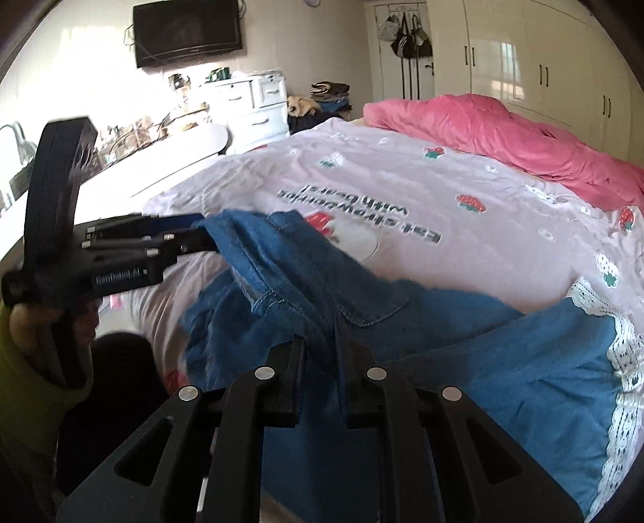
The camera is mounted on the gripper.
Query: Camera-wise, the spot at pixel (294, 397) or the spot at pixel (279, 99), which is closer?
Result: The spot at pixel (294, 397)
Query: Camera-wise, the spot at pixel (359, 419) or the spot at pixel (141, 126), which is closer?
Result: The spot at pixel (359, 419)
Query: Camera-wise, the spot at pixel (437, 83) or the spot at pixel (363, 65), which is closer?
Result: The spot at pixel (437, 83)
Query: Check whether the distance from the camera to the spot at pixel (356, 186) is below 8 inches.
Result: No
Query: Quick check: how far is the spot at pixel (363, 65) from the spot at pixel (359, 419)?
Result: 138.5 inches
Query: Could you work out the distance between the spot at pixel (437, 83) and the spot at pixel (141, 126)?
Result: 102.5 inches
